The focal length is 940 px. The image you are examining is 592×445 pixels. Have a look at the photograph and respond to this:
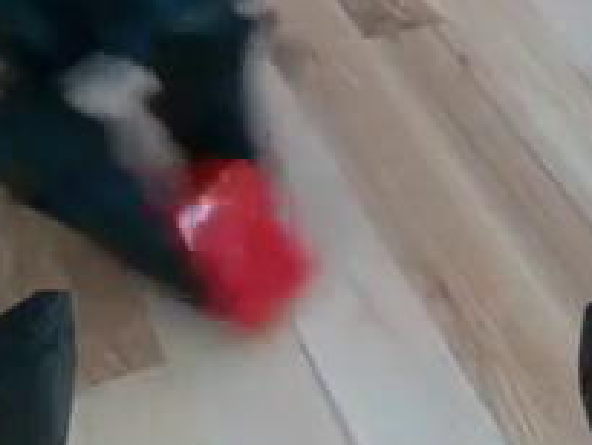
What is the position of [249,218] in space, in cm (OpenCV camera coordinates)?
(-1.5, -0.2, 29.4)

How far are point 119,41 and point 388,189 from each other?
0.121 metres

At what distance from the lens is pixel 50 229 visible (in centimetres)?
31.8

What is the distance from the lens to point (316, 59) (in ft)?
1.270

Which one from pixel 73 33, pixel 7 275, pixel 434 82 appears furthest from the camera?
pixel 434 82

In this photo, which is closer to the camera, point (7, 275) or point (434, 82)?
point (7, 275)

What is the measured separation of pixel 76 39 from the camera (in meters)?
0.262

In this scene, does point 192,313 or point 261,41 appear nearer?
point 192,313

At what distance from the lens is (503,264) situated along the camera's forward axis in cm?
33.4

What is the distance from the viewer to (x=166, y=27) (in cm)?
28.3

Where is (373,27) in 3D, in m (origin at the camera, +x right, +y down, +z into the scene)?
(0.033, -0.084, 0.405)

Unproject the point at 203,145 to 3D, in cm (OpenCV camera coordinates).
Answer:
(-3.1, -2.5, 30.8)

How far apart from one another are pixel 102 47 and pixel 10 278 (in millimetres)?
85

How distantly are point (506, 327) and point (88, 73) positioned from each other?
159mm

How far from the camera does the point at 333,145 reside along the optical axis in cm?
36.0

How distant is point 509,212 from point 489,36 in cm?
9.8

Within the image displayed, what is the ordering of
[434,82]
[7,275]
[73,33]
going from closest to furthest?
[73,33] → [7,275] → [434,82]

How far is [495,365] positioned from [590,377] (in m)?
0.205

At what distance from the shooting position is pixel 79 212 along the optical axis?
280 millimetres

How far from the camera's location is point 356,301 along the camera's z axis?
31.7 centimetres

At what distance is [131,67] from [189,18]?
31mm

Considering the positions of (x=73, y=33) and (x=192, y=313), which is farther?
(x=192, y=313)

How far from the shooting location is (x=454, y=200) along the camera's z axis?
1.147 feet
